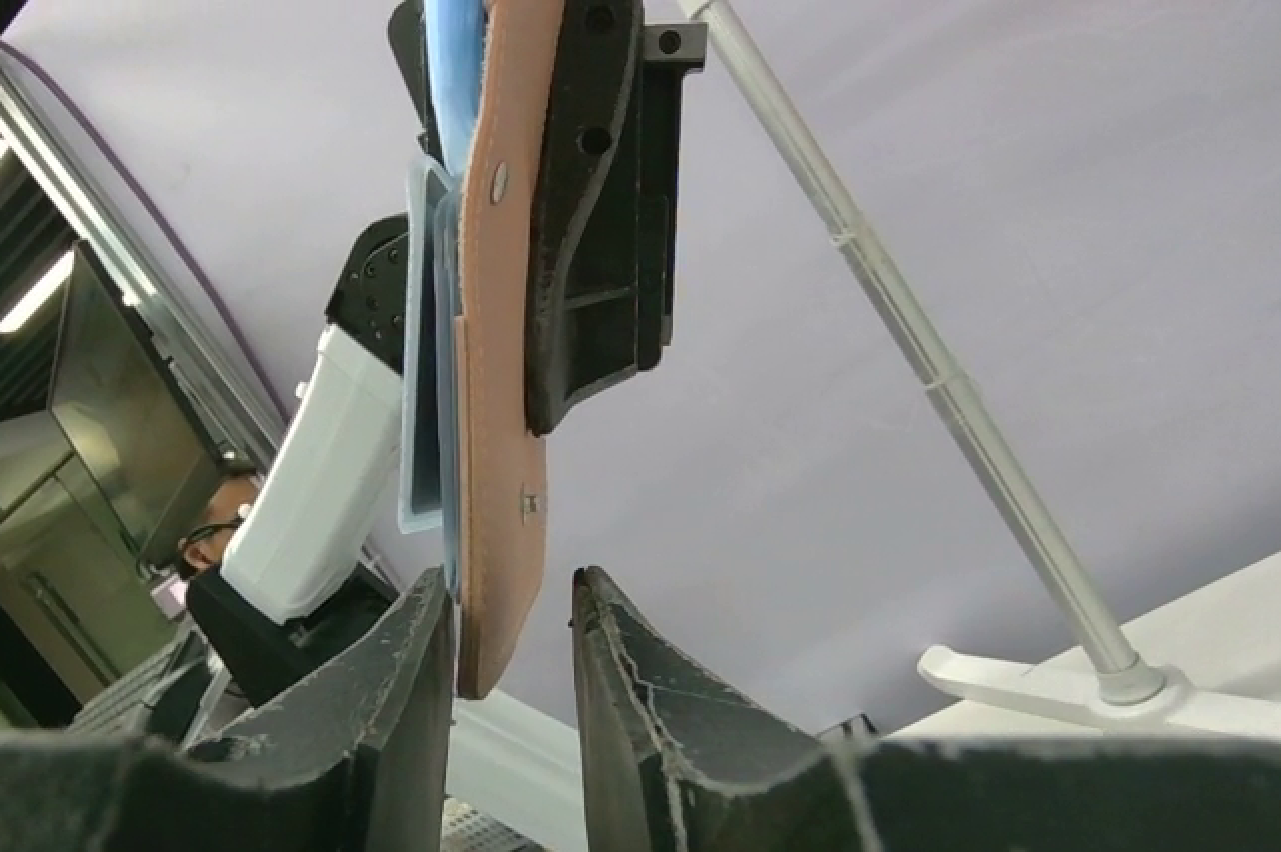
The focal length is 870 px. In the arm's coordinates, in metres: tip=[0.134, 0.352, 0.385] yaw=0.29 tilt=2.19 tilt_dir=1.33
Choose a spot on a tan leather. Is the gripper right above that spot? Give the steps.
Tan leather: at (505, 499)
Spot straight below the gripper: (512, 580)
Gap right in the image ≈ 0.006 m
Gap up in the image ≈ 0.019 m
Image right, in the arm's axes = (cos(yaw), sin(yaw)) = (cos(0.29), sin(0.29)) = (0.958, 0.286)
Image up, in the arm's axes = (-sin(yaw), cos(yaw)) = (-0.286, 0.958)
Move = gap right × image right + gap up × image up = 0.006 × (0.958, 0.286) + 0.019 × (-0.286, 0.958) = (0.000, 0.020) m
New position = tip + move = (0.134, 0.352) + (0.000, 0.020) = (0.134, 0.372) m
Length of the move = √(0.000² + 0.020²) = 0.02000 m
Lined up (within 0.02 m)? 0.02000 ≥ 0.02, so no
